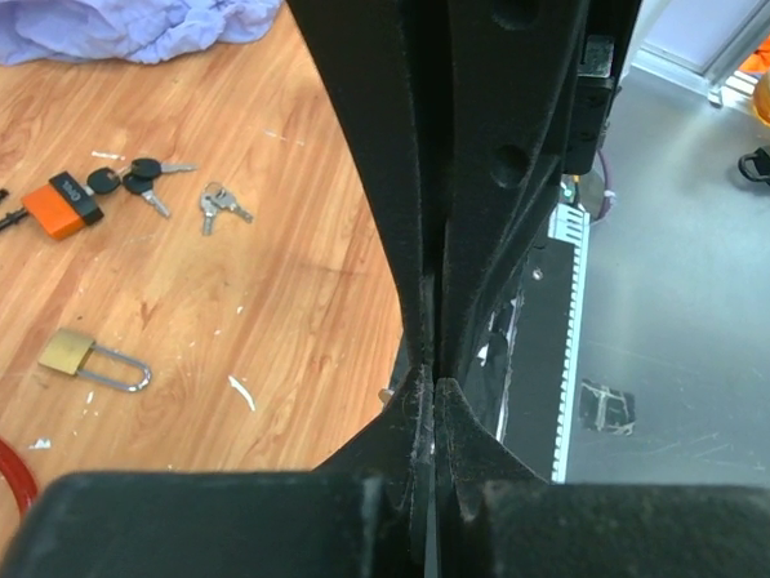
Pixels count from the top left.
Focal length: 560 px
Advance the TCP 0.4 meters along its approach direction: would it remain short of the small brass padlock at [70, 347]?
No
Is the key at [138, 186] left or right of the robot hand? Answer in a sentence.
To line up with the key at [138, 186], the gripper must shift left.
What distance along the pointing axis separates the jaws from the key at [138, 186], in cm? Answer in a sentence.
The key at [138, 186] lies ahead of the gripper tips, along the gripper axis, by 30.6 centimeters.
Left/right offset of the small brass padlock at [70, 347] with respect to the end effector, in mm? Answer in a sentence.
Lining my fingers up with the small brass padlock at [70, 347] takes a sideways move of 270 millimeters to the left.
